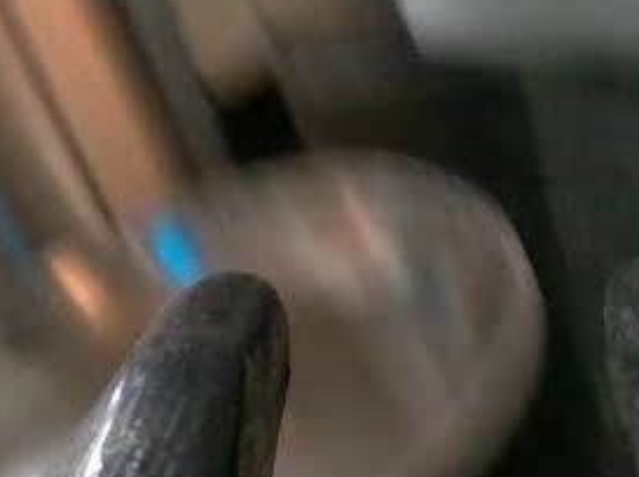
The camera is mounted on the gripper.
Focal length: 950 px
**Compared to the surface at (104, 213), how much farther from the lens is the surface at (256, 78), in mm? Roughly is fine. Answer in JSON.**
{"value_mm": 96}

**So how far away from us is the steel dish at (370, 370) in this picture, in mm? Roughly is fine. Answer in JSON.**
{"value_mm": 226}

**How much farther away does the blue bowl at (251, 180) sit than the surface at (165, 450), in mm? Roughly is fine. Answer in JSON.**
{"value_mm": null}

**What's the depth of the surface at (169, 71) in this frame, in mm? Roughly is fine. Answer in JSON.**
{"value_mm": 324}

